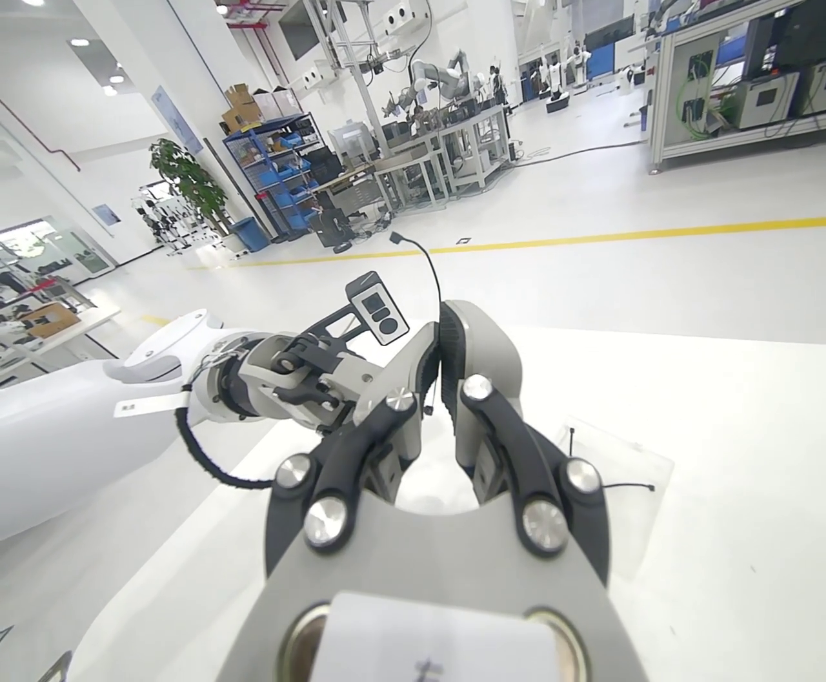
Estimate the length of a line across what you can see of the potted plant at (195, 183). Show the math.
True size: about 51.7 cm
Edge pixels: (183, 195), (208, 172)
Size in the image = sqrt((208 - 183)^2 + (195 - 172)^2) = 34 px
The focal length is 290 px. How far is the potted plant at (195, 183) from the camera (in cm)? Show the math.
Distance = focal length * true size / size in the image = 290 * 51.7 / 34 = 441.0 cm
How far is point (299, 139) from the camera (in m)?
4.339
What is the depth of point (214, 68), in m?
3.845
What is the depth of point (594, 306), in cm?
151.5
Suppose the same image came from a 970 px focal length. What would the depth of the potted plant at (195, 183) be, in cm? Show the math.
Distance = focal length * true size / size in the image = 970 * 51.7 / 34 = 1475.0 cm
